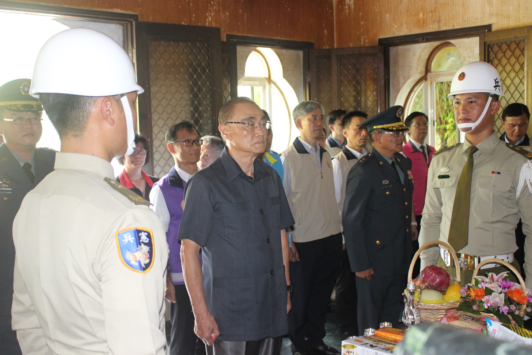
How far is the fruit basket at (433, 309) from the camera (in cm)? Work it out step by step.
Edge pixels: (433, 240), (433, 321)
True span ~ 30.7 cm
Apparent span = 321 - 240 = 81 px
Focal length ~ 420 px
Depth = focal length * true span / apparent span = 420 * 30.7 / 81 = 159.2 cm
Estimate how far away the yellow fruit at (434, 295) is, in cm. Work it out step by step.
Edge pixels: (421, 295), (444, 298)
True span ~ 8.8 cm
Apparent span = sqrt((444 - 421)**2 + (298 - 295)**2) = 23 px
Depth = focal length * true span / apparent span = 420 * 8.8 / 23 = 160.7 cm
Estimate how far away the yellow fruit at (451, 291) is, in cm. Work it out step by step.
Edge pixels: (453, 283), (453, 301)
True span ~ 7.0 cm
Apparent span = 301 - 283 = 18 px
Depth = focal length * true span / apparent span = 420 * 7.0 / 18 = 163.3 cm
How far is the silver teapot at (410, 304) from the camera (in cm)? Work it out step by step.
Edge pixels: (412, 280), (411, 325)
True span ~ 17.3 cm
Apparent span = sqrt((412 - 411)**2 + (325 - 280)**2) = 45 px
Depth = focal length * true span / apparent span = 420 * 17.3 / 45 = 161.5 cm
